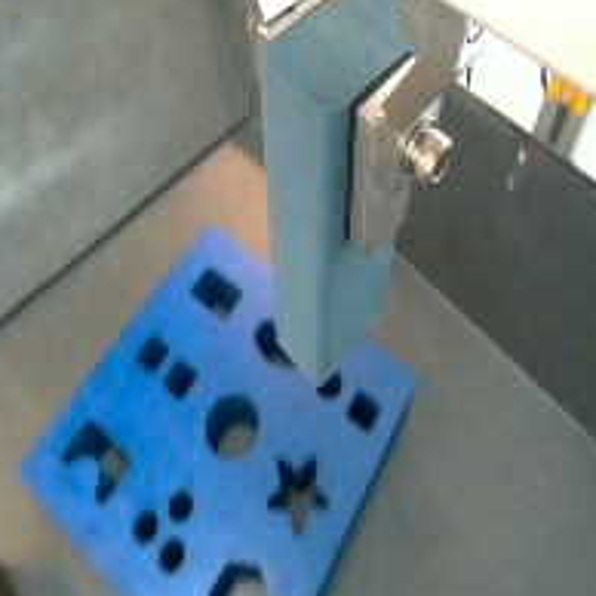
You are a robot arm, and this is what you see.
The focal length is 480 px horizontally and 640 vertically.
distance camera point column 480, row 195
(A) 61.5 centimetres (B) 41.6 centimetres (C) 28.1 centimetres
B
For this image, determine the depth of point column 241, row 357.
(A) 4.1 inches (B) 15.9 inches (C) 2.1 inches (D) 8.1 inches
B
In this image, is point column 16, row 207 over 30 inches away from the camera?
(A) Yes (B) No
B
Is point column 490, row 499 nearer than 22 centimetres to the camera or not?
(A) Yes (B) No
B
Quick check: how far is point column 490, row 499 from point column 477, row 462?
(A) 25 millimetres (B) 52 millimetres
A
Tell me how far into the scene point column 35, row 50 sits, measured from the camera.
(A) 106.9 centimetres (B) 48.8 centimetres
B
